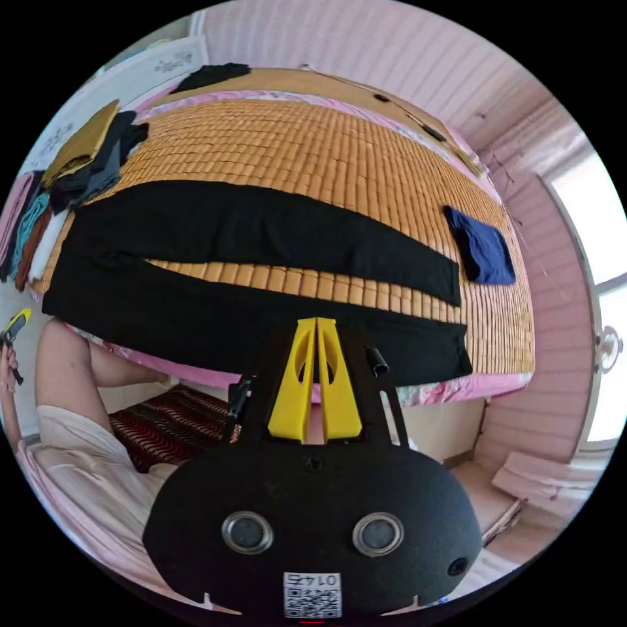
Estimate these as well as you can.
Operator: The point at <230, 337> or the point at <262, 194>, which one's closer? Format: JSON
Robot: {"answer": "point at <230, 337>"}
Operator: please estimate depth for the point at <233, 205>
In centimeters, please. Format: JSON
Robot: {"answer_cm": 28.5}
Operator: Report the depth value at the point at <226, 362>. In centimeters, please. Format: JSON
Robot: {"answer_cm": 25.9}
Operator: From where the camera stands, is the point at <231, 298> or the point at <390, 216> closer? Format: JSON
Robot: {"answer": "point at <231, 298>"}
Operator: Along the viewing direction, how far away is the point at <371, 214> (centimeters)? Format: JSON
Robot: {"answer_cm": 34.6}
